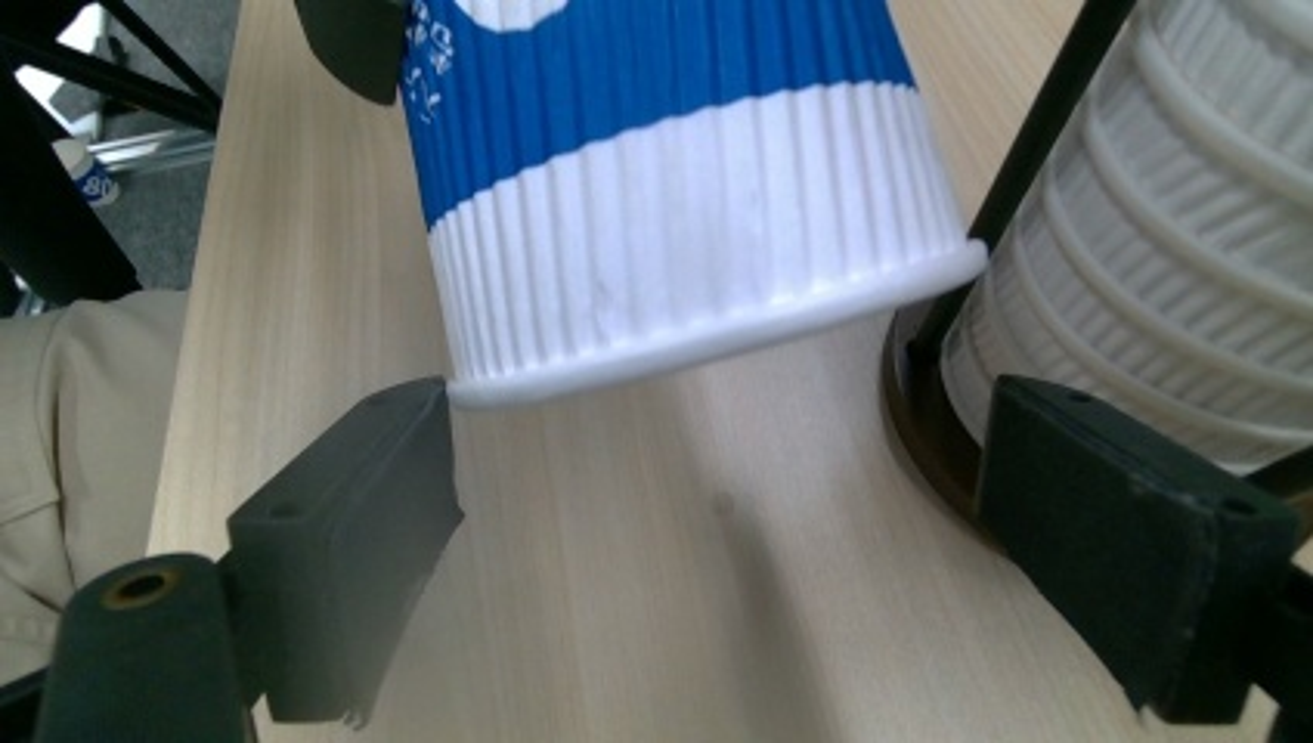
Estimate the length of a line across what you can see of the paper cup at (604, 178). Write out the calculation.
Real size ≈ 5.8 cm
Opposite edges: (425, 208), (926, 126)
Apparent size = √((926 - 425)² + (208 - 126)²) = 508 px
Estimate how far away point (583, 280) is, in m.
0.072
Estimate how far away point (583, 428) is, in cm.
18.6
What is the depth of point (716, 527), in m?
0.171
